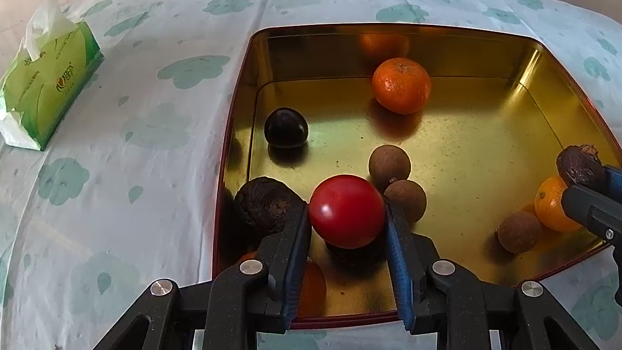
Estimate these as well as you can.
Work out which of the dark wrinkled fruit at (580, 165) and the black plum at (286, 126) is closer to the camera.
The dark wrinkled fruit
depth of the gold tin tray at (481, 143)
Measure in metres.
0.199m
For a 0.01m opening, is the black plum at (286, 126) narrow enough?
No
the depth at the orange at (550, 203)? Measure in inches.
5.6in
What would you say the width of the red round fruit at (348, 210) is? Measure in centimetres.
2.7cm
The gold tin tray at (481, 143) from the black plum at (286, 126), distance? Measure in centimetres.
13.4cm
